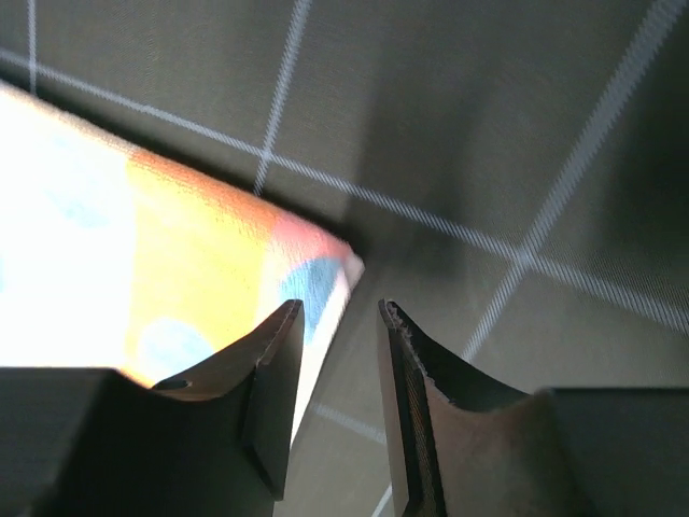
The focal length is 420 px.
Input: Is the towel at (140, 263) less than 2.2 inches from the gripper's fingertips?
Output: Nope.
